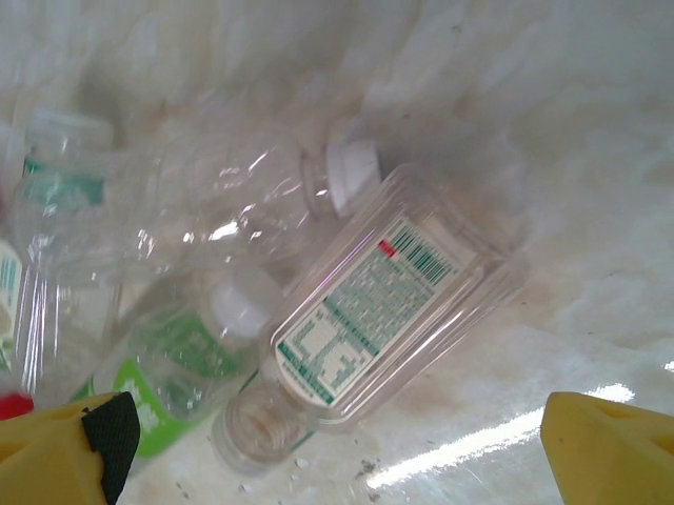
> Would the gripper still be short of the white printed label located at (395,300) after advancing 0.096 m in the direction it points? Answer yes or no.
No
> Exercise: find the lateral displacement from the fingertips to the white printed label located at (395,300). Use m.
Right: 0.019 m
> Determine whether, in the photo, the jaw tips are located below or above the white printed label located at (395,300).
Below
